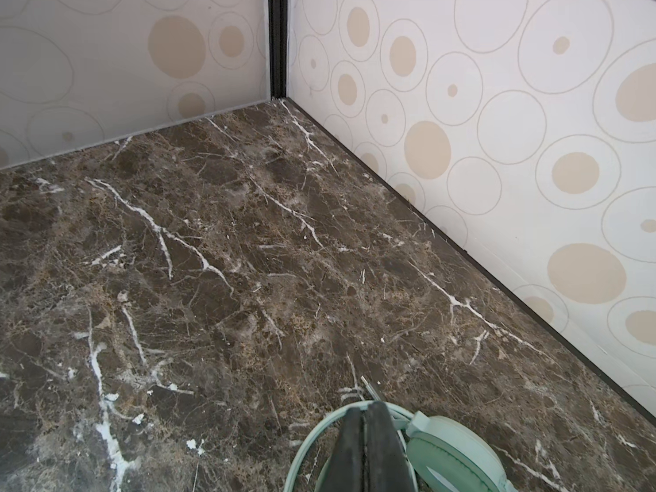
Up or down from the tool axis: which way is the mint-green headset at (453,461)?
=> Down.
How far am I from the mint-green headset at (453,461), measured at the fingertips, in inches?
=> 9.8 inches.
